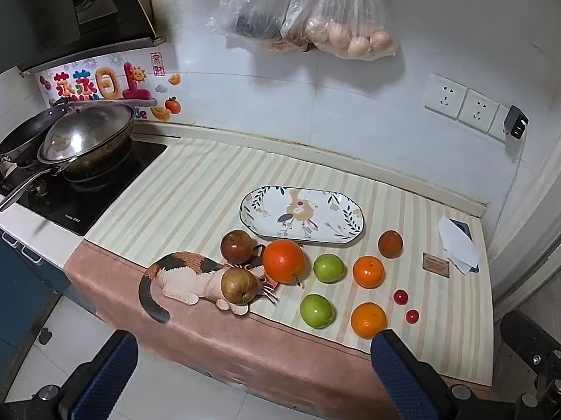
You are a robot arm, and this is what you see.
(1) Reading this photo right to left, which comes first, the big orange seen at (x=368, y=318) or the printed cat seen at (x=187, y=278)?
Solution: the big orange
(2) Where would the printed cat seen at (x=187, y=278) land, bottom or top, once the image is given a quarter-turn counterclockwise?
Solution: bottom
